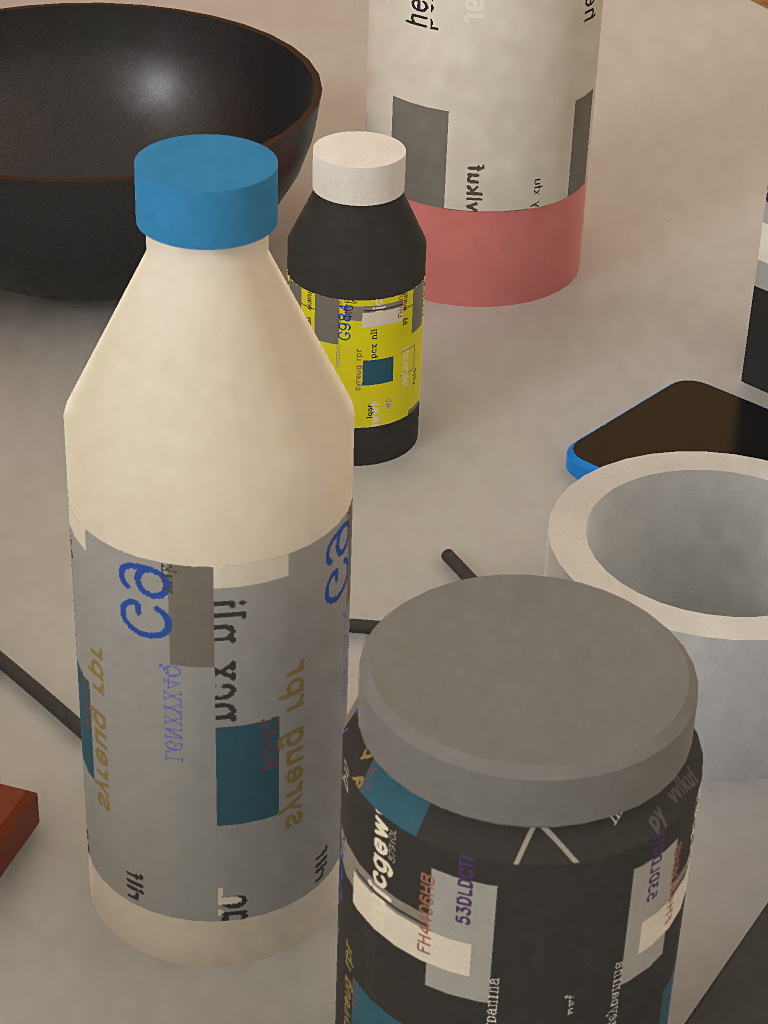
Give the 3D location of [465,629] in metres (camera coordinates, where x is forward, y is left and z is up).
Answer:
(0.431, -0.016, -0.024)

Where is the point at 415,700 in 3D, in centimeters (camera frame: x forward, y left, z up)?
(41.1, -0.6, -3.6)

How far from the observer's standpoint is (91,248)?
2.513ft

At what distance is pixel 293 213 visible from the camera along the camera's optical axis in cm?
90.0

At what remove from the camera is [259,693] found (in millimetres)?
486

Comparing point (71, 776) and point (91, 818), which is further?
point (71, 776)

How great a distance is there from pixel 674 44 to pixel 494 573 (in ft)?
1.618

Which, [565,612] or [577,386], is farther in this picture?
[577,386]

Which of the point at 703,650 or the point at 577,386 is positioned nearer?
the point at 703,650

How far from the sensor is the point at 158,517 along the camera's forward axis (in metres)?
0.459

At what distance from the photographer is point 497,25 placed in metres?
0.772

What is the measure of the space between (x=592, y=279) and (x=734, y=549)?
228 millimetres

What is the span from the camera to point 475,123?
792 mm

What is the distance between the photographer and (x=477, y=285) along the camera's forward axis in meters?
0.827

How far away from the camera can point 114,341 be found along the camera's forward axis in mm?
461

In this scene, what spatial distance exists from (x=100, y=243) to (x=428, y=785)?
0.404 m

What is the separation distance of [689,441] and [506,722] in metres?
0.344
